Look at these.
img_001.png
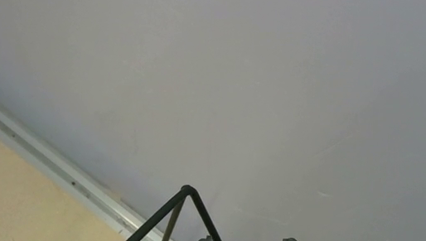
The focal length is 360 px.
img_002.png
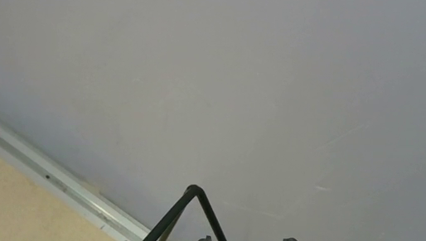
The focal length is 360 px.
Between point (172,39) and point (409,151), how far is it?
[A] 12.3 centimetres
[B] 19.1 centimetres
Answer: [B]
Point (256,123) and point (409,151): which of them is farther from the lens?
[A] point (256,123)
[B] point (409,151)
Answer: [A]
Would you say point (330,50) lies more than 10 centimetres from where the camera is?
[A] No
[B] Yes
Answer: [B]
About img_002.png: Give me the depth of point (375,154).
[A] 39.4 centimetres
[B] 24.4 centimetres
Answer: [B]
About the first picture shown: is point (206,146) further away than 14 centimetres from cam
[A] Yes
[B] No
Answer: [A]
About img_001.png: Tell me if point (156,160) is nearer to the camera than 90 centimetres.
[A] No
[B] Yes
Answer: [B]
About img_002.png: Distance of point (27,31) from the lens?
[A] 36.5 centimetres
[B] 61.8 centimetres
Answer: [A]
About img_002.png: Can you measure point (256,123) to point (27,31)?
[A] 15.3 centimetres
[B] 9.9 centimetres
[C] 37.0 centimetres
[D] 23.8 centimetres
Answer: [D]
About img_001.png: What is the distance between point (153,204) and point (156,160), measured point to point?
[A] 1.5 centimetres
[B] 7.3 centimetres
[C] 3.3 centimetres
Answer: [B]
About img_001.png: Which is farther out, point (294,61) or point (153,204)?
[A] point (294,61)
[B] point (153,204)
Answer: [B]
